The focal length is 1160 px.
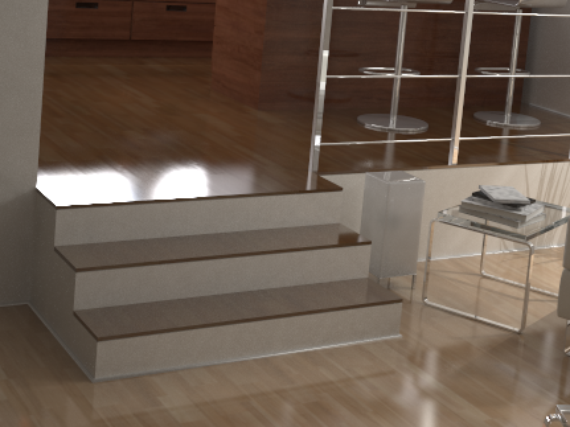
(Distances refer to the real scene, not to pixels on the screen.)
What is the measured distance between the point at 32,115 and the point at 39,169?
39cm

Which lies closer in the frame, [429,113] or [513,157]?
[513,157]

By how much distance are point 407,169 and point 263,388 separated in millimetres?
1608

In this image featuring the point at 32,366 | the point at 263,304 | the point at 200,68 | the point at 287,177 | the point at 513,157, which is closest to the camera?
the point at 32,366

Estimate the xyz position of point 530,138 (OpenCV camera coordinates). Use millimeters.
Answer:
(1321, -400, 6168)

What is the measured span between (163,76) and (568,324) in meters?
3.44

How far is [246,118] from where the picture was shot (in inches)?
239

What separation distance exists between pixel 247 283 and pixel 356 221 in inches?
36.5

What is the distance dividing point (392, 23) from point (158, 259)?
2815mm

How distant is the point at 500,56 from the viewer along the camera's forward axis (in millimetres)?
6980

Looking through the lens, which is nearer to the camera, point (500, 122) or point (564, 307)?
point (564, 307)

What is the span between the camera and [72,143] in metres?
5.21

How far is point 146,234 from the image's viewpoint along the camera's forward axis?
14.6 ft

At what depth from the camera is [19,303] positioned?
4568 mm

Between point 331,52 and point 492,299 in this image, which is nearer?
point 492,299

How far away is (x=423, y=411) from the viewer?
392 centimetres

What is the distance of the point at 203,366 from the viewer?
13.6ft

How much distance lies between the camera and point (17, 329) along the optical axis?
4.34 metres

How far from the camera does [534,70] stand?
7.13 meters

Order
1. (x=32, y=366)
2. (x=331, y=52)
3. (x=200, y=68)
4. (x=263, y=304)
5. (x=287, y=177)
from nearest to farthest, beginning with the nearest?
1. (x=32, y=366)
2. (x=263, y=304)
3. (x=287, y=177)
4. (x=331, y=52)
5. (x=200, y=68)

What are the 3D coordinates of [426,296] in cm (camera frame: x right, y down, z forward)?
(59, 34, 491)

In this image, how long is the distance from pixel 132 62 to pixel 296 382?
153 inches

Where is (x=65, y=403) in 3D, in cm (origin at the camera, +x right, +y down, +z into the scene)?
(-68, 58, 380)
